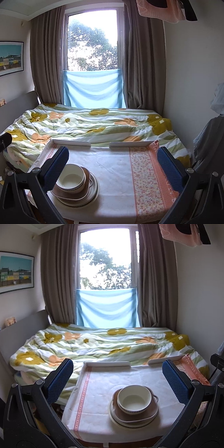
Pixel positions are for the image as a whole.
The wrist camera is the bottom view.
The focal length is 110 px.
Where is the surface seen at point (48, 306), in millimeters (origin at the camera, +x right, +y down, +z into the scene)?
(-1065, -469, 1488)

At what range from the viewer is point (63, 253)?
1.128m

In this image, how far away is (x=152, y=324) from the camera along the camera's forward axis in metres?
1.614

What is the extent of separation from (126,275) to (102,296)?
53.9cm

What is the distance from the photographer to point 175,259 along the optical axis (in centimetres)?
110.1

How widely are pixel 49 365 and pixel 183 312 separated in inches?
69.05

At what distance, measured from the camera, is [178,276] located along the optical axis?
46.77 inches

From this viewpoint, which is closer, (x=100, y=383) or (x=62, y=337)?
(x=100, y=383)

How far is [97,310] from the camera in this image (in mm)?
1719

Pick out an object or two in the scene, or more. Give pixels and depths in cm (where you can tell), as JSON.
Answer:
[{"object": "window", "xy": [106, 258]}, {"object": "rumpled floral duvet", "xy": [87, 342], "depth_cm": 122.3}, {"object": "light blue cloth", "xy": [106, 313], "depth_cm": 173.8}, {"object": "bed", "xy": [100, 344], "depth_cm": 119.7}, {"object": "small cloth-covered tabletop", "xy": [100, 389], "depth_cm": 46.3}]

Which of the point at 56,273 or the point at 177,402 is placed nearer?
the point at 177,402

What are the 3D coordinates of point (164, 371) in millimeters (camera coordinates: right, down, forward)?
(59, 41, 104)

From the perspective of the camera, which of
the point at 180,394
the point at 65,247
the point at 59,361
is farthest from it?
the point at 65,247

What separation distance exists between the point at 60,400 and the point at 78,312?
57.09 inches

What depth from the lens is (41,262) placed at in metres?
1.111

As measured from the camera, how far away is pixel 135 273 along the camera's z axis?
1.451 meters

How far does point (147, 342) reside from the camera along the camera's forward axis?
1.161 m

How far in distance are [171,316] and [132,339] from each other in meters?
0.776
